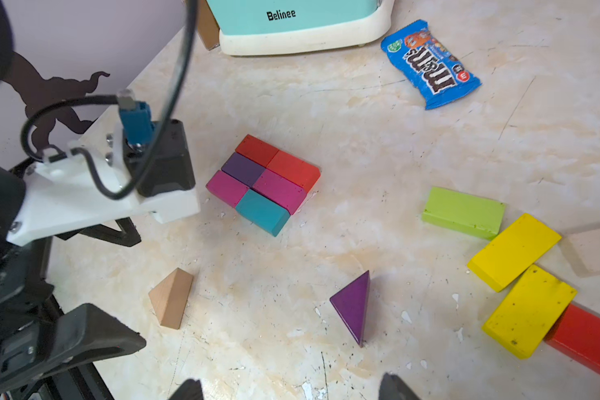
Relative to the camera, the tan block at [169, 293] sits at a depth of 29.0 cm.
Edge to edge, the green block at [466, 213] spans 3.3 cm.
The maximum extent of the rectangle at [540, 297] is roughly 6.3 cm.
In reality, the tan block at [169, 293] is 3.9 cm wide.
